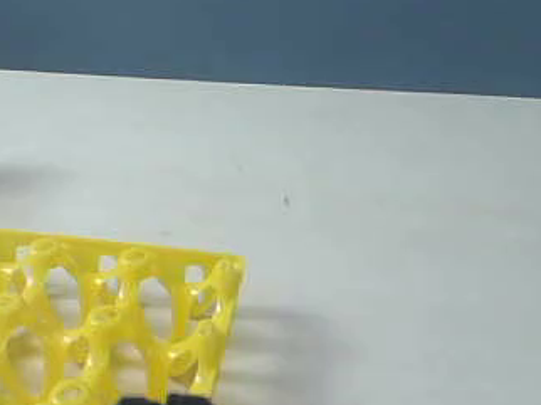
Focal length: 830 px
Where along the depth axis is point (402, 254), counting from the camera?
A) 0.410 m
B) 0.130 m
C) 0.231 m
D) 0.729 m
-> A
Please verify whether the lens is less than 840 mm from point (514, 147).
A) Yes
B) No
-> A
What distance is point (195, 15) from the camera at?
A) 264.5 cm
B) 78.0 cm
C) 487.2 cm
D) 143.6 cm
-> B
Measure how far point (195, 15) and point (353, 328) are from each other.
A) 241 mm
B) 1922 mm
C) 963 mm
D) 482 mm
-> D
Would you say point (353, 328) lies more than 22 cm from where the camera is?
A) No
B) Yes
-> B
